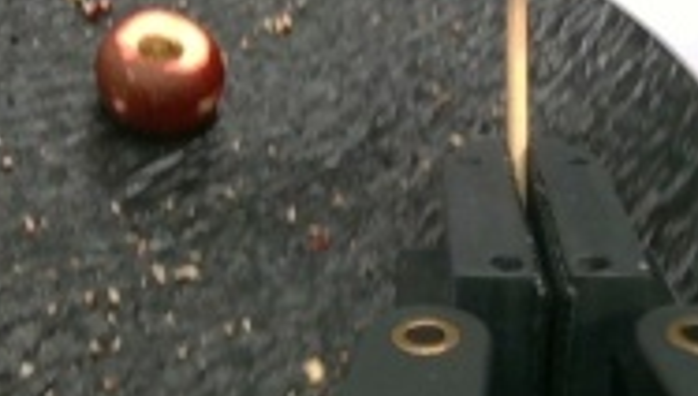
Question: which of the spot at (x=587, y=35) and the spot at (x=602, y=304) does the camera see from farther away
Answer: spot at (x=587, y=35)

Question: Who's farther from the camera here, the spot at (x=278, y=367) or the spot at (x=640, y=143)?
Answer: spot at (x=640, y=143)

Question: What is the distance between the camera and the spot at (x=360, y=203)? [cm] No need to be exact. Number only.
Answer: 20

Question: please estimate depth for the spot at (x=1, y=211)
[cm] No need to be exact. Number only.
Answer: 18

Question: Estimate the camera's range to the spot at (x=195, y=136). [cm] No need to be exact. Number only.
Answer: 20

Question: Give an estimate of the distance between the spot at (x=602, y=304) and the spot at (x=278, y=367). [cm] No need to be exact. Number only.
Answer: 10

